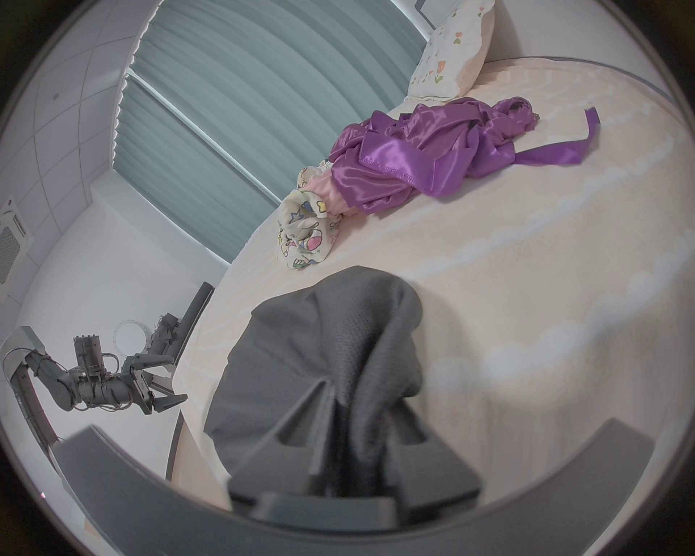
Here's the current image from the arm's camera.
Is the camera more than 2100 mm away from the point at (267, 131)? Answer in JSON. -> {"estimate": false}
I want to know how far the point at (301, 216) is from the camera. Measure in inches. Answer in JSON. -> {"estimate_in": 9.2}
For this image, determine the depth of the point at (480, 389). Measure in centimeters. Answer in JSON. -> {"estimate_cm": 7.1}
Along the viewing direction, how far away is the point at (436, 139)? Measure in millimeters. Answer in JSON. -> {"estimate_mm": 162}
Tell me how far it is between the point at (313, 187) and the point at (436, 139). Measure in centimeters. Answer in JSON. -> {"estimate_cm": 15.6}
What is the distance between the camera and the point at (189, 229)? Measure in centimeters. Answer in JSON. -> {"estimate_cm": 213.7}
